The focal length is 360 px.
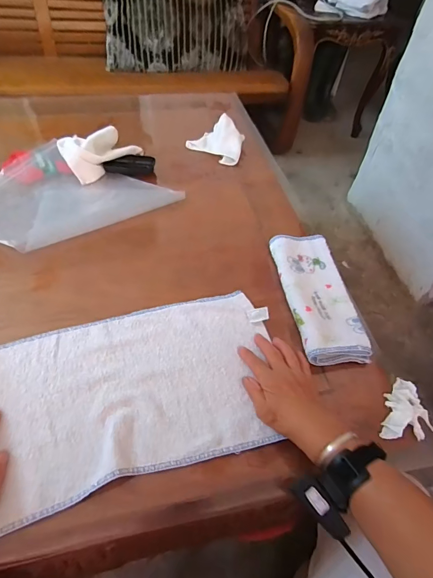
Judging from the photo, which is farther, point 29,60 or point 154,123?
point 29,60

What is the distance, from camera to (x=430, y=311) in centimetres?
121.5

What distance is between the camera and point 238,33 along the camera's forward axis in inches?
61.82

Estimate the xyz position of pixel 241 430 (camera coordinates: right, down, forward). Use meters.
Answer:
(0.032, 0.183, 0.472)

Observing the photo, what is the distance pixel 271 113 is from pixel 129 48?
0.792 m

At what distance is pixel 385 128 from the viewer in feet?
4.274

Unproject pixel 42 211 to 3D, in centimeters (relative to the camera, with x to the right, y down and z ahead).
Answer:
(-33.8, -15.0, 70.8)

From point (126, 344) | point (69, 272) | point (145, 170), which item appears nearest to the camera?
point (126, 344)

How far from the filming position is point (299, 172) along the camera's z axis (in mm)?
1693

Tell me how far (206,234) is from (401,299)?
887 mm

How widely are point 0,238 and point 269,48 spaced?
1.816 m

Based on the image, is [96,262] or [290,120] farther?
[290,120]

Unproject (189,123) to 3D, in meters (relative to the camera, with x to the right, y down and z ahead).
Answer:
(-0.072, -0.441, 0.969)

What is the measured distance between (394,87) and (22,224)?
124.3cm

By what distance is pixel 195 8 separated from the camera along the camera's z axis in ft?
4.900

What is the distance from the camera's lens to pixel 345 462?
39.4cm

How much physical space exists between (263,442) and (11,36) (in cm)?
195.8

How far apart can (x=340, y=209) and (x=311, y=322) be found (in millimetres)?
1180

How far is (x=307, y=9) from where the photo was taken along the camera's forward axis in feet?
5.321

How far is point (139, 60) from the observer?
155.9cm

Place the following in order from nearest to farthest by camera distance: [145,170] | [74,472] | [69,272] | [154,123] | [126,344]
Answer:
[74,472] → [126,344] → [69,272] → [145,170] → [154,123]

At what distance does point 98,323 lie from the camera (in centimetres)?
56.3

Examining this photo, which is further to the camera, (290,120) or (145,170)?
(290,120)
